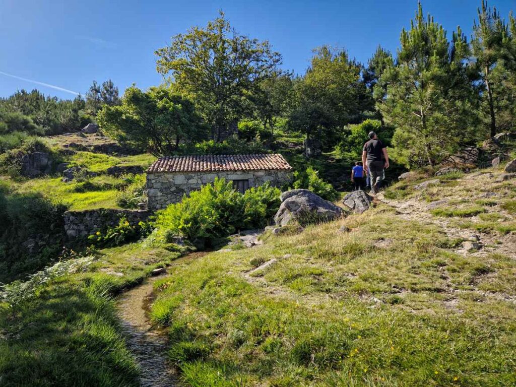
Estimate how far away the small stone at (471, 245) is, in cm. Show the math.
Edge pixels: (462, 246), (481, 246)
Real size ~ 38.1 cm
Size in the image = 481 - 462 = 19 px
Focal length ~ 260 px
Distance = focal length * real size / size in the image = 260 * 38.1 / 19 = 521.4 cm
